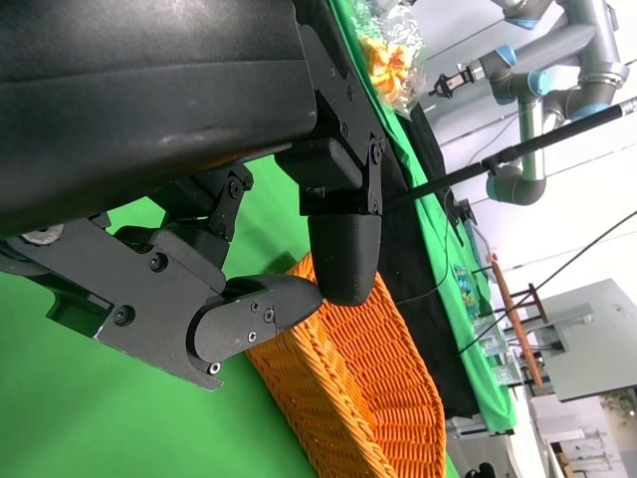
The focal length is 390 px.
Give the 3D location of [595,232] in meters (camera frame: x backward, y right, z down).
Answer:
(-1.875, 1.315, -0.036)

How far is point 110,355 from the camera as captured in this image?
23.7 centimetres

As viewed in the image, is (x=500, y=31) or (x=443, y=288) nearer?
(x=443, y=288)

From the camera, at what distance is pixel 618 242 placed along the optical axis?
74.48 inches

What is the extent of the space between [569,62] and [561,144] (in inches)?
17.90

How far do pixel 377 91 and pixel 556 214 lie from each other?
58.12 inches

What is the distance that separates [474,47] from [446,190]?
0.880 meters

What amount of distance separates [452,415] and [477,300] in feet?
1.047

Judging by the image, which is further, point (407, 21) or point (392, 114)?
point (392, 114)

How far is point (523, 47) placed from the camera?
145.5 centimetres

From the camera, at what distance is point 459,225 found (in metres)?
1.455

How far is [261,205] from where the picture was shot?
44.7 cm

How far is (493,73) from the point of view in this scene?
1.288m

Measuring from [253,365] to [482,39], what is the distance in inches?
71.27

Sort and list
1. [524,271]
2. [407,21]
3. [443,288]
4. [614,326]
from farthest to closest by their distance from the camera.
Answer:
[524,271] > [614,326] > [443,288] > [407,21]

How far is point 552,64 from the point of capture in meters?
1.448

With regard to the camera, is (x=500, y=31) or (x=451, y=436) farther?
(x=500, y=31)

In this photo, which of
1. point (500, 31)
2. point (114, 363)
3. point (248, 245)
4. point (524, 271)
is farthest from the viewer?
point (524, 271)

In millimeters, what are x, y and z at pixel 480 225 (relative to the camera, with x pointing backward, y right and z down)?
(-2000, 796, -74)

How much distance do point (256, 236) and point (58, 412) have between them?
0.800 ft

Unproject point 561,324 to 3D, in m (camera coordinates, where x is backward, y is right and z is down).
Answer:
(-1.466, 0.899, 0.319)

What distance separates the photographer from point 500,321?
101.4cm

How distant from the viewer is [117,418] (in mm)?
228
